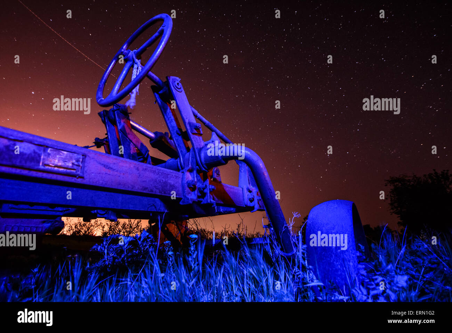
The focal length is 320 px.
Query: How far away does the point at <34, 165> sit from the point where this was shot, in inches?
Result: Around 34.7 in.
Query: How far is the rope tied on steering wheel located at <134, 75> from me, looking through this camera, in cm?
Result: Approximately 121.8 cm.
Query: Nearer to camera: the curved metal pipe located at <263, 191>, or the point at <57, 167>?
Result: That's the point at <57, 167>.
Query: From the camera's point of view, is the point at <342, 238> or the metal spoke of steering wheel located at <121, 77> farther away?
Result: The metal spoke of steering wheel located at <121, 77> is further away.
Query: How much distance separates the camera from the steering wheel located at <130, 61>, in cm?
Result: Approximately 132.1 cm.
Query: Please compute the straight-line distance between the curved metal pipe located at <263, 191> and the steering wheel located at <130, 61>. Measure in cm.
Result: Best guess: 76.6 cm.
